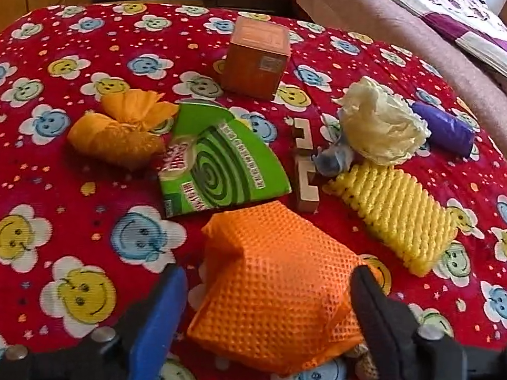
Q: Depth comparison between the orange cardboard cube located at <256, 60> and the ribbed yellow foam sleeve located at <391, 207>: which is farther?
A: The orange cardboard cube
